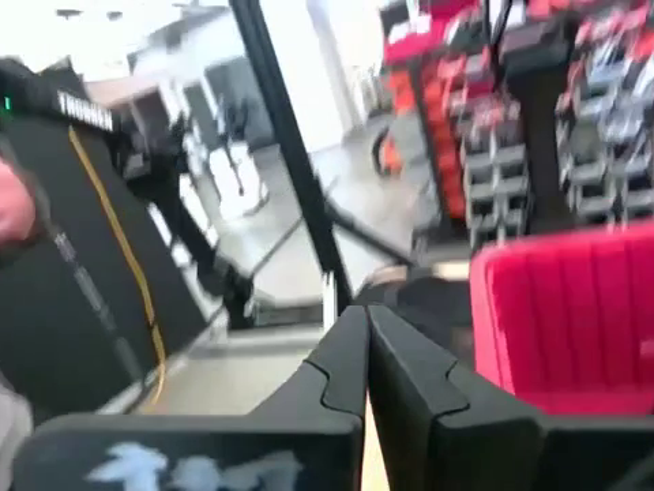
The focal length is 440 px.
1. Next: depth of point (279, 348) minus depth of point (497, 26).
Point (279, 348) is 1.82m farther back.
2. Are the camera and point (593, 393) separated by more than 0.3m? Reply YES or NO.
YES
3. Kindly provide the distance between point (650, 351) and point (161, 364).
I'd say 2.54m.
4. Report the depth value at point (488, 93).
Somewhere near 2.14m.
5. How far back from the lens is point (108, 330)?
Roughly 2.34m.
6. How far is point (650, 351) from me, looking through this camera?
About 0.48m.
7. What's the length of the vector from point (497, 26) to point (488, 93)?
About 1.78m apart.
